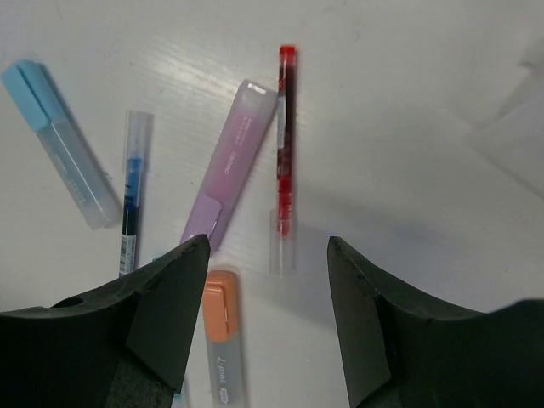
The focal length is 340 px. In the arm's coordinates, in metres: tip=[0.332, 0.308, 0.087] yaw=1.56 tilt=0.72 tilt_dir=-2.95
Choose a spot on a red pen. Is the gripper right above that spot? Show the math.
Red pen: pixel (286, 145)
Spot straight below the gripper: (288, 214)
Offset right in the picture ≈ -0.001 m
Offset up in the picture ≈ 0.043 m
Picture right, in the arm's axes = (cos(yaw), sin(yaw)) = (cos(1.56), sin(1.56)) = (0.011, 1.000)
Picture up, in the arm's axes = (-sin(yaw), cos(yaw)) = (-1.000, 0.011)
Move = offset right * picture right + offset up * picture up = -0.001 * (0.011, 1.000) + 0.043 * (-1.000, 0.011) = (-0.043, -0.001) m
New position = tip + move = (0.332, 0.308) + (-0.043, -0.001) = (0.289, 0.307) m
Length of the move = sqrt((-0.043)^2 + (-0.001)^2) = 0.043 m
Lined up (within 0.02 m)? 0.043 >= 0.02, so no
